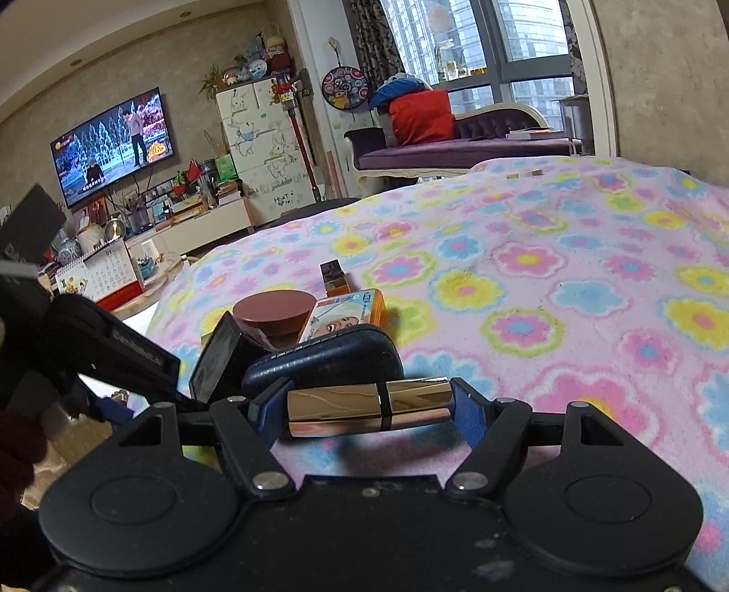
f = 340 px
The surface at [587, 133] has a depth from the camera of 0.91 meters.
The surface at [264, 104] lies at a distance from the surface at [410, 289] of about 2.77 meters.
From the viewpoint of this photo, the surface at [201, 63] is 2.24 meters away.
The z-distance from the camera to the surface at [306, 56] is 2.04 meters.
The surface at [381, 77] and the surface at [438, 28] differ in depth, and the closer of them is the surface at [438, 28].
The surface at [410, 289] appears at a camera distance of 0.29 meters.
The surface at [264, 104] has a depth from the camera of 2.35 meters.
